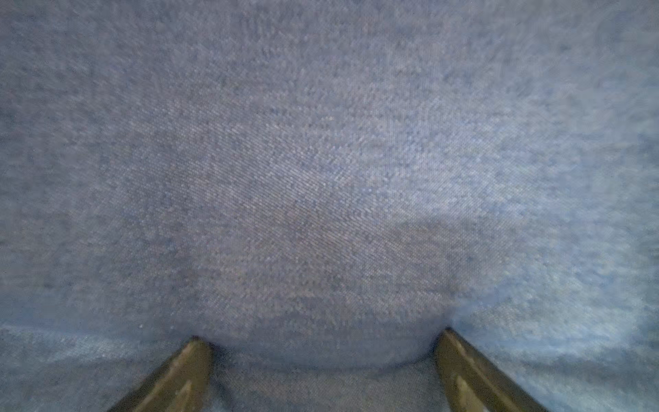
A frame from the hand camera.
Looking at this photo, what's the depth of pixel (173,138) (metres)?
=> 0.082 metres
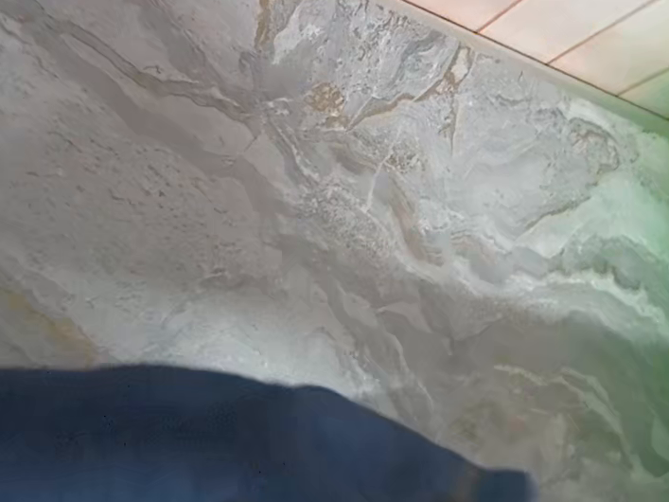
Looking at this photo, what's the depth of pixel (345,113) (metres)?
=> 0.365 metres
